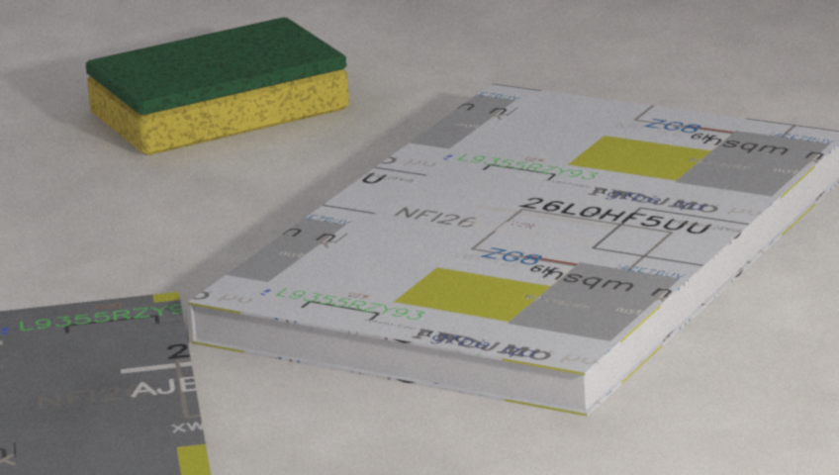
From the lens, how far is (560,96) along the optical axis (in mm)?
1400

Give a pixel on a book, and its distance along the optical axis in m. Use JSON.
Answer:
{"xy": [524, 246], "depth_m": 1.261}

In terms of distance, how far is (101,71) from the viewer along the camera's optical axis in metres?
1.437

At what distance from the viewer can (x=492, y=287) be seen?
48.40 inches

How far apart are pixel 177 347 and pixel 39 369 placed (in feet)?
0.161

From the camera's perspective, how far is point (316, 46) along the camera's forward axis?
145.0cm

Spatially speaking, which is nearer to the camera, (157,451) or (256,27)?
(157,451)

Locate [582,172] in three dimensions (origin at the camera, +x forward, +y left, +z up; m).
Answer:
(1.323, -0.062, 0.025)

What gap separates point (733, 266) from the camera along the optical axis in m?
1.264

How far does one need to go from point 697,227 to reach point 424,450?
0.171 metres

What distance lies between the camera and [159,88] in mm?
1414

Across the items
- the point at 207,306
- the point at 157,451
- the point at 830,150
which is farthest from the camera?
the point at 830,150

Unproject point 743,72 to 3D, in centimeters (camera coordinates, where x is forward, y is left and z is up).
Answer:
(145.8, -13.6, 6.9)

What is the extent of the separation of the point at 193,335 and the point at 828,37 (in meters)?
0.380

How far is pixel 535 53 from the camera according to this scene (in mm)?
1494

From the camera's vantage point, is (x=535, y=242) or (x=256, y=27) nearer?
(x=535, y=242)

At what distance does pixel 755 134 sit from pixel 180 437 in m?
0.310

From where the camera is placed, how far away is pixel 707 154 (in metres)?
1.332
